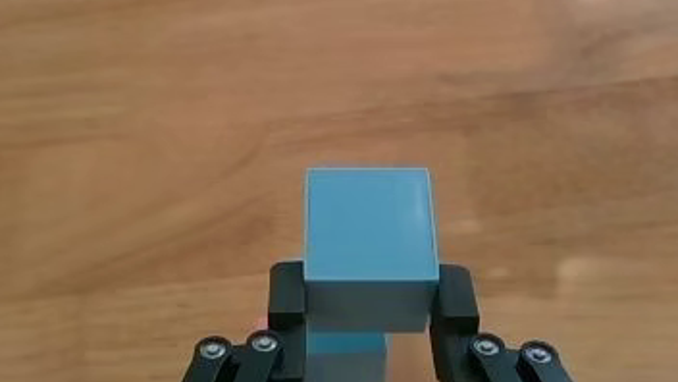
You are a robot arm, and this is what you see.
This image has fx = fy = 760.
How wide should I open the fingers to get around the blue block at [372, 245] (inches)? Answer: About 1.1 inches.
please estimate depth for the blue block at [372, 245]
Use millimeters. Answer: About 171 millimeters.
